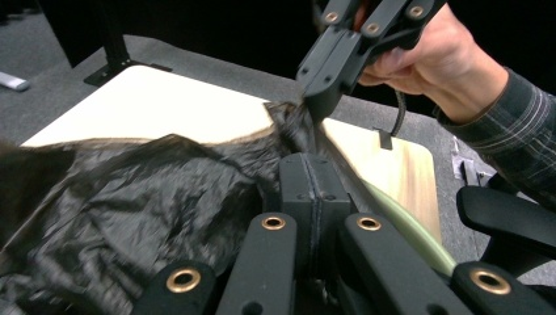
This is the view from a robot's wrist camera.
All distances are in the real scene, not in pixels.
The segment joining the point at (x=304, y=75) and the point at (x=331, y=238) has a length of 3.8 inches.
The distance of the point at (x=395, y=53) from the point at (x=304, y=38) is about 51.7 inches.
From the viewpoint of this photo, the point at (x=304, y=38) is 54.8 inches away.
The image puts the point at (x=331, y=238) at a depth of 3.2 inches.
